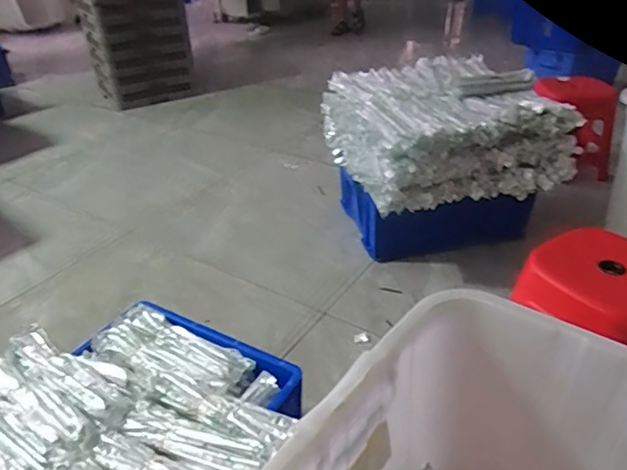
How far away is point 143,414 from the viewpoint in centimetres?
78.0

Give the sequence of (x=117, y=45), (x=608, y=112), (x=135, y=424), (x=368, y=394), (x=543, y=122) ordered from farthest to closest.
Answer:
(x=117, y=45)
(x=608, y=112)
(x=543, y=122)
(x=135, y=424)
(x=368, y=394)

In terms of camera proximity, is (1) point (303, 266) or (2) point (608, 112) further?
(2) point (608, 112)

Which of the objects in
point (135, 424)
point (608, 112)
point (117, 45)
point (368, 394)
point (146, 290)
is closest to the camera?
point (368, 394)

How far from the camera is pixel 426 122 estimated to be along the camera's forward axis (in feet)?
4.066

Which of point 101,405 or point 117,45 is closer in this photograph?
point 101,405

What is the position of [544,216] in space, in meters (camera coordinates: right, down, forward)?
(0.842, -0.066, 1.834)

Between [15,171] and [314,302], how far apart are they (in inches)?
57.34

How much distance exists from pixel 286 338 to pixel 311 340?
6.3 centimetres

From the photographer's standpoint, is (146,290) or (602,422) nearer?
(602,422)

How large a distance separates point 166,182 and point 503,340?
1.587 m

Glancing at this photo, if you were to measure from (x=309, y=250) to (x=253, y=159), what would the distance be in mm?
658

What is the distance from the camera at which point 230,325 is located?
51.34 inches

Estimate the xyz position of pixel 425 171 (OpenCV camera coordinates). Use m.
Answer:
(0.279, -0.159, 1.257)

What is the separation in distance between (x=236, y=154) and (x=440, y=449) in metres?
1.521

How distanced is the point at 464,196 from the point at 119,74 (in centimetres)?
182.4

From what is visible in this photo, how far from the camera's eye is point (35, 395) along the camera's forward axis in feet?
2.689

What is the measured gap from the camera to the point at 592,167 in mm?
1785

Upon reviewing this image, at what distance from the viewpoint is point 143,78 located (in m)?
2.468

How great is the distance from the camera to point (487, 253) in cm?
154.4

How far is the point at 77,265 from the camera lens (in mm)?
1581

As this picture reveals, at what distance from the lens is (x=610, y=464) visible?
2.336ft

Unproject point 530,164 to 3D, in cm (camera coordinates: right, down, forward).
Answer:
(57.6, -18.8, 133.9)
